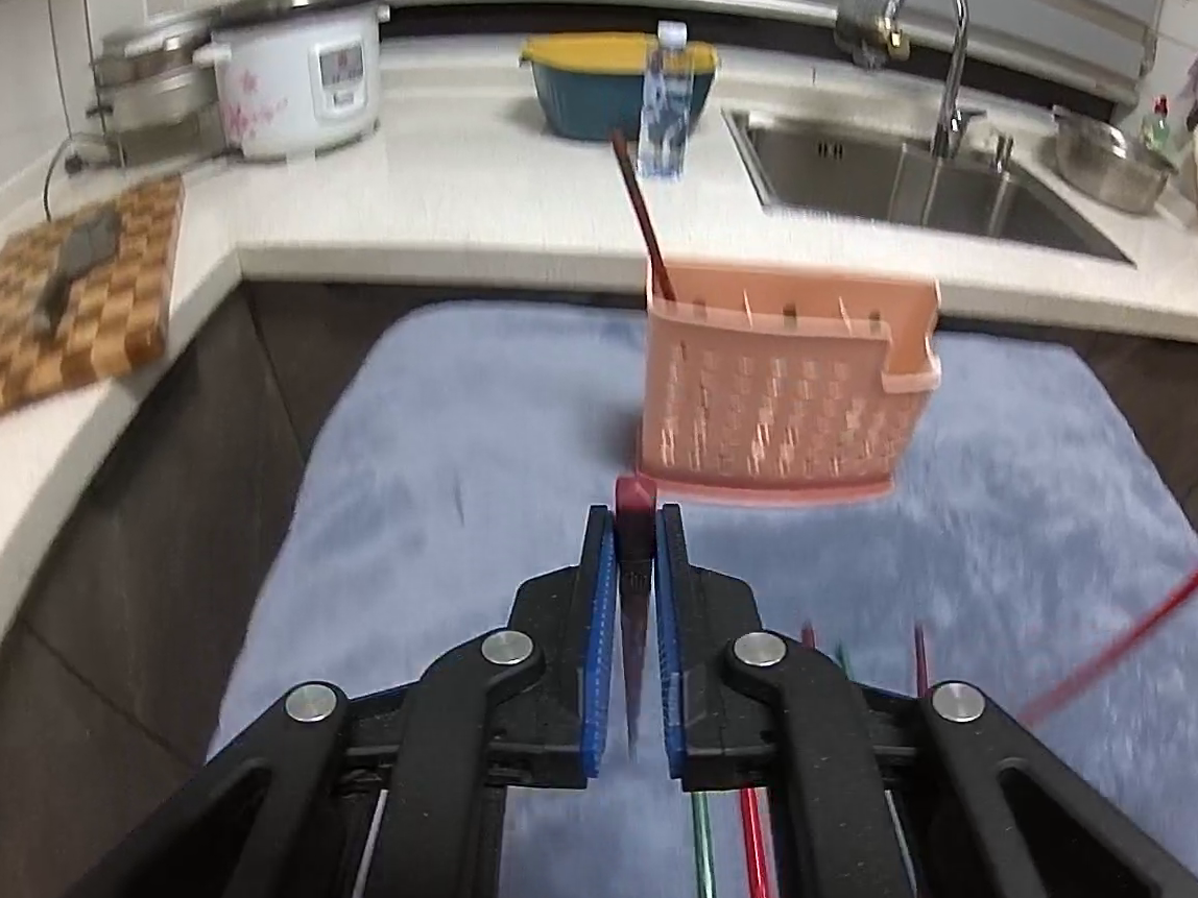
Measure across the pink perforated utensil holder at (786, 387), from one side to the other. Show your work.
True span: about 15.3 cm
Edges: (784, 501), (796, 271)
Apparent span = sqrt((796 - 784)^2 + (501 - 271)^2) = 230 px
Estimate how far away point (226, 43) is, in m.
0.622
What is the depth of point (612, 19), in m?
1.033
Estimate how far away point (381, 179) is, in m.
0.695
